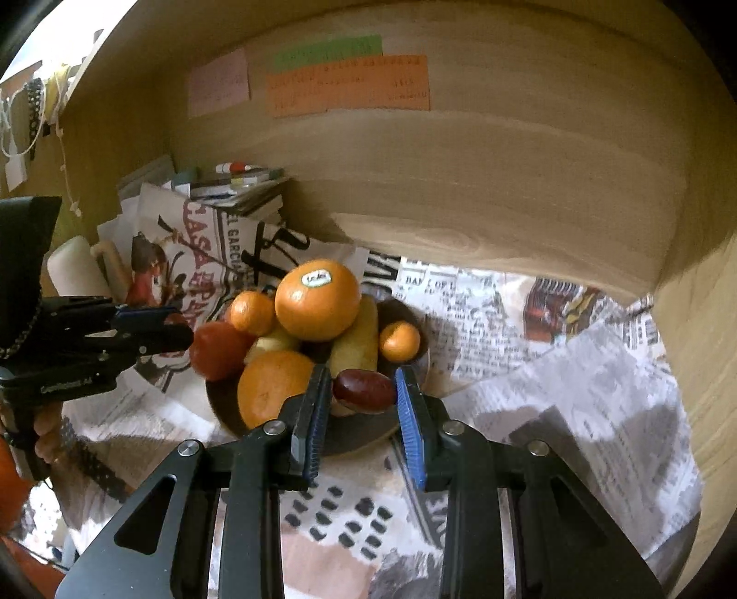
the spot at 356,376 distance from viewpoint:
0.12 m
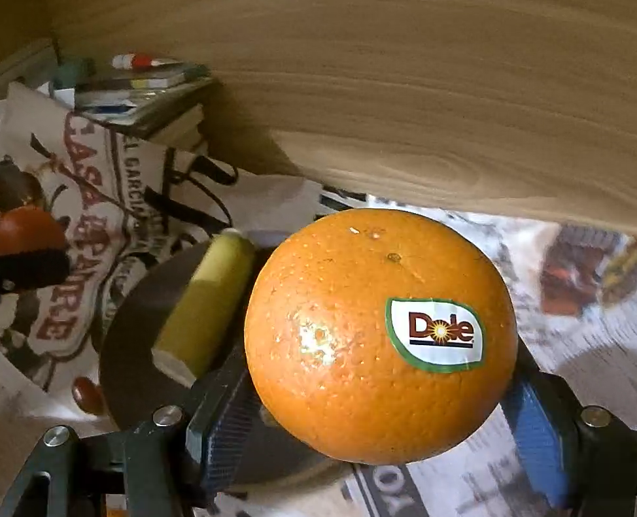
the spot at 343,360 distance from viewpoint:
0.08 m
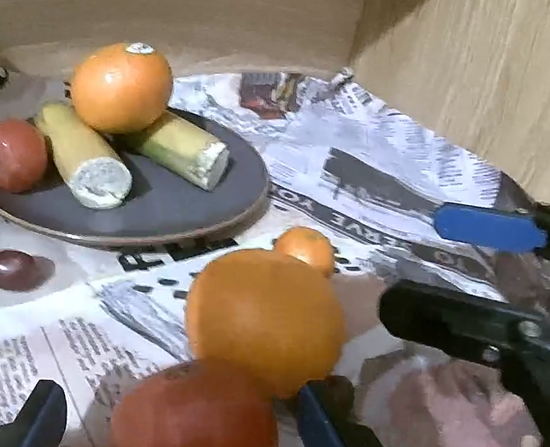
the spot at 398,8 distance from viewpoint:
0.45 m
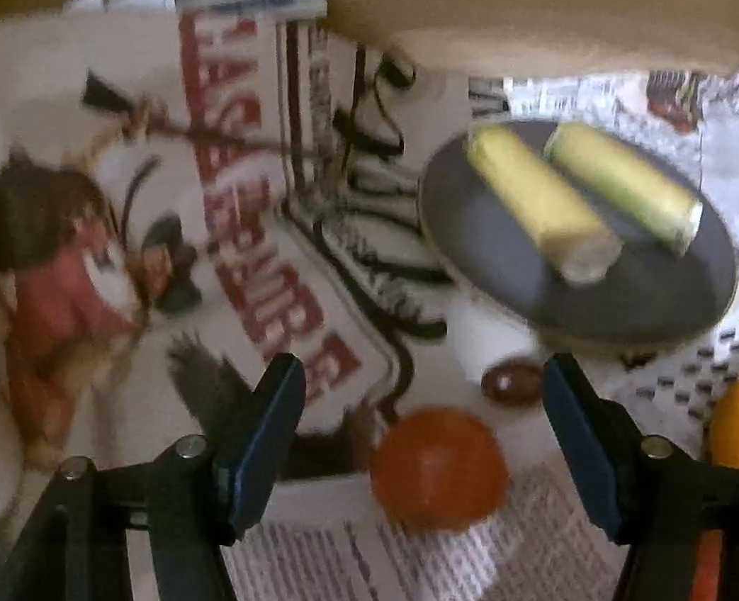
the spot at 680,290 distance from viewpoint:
0.19 m
